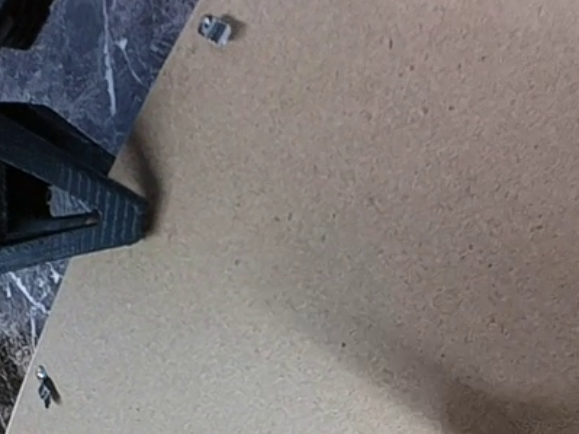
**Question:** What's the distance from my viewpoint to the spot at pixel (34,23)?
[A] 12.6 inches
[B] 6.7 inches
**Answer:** B

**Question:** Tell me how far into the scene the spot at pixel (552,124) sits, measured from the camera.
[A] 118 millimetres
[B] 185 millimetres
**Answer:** A

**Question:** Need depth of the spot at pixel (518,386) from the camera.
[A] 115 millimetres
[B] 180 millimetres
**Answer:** A

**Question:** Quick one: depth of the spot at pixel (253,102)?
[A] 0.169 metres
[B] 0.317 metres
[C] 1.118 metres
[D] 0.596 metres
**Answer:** A

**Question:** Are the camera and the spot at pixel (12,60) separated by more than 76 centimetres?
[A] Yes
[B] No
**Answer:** B

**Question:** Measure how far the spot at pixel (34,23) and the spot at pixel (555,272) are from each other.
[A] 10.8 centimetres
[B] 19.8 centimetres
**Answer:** B

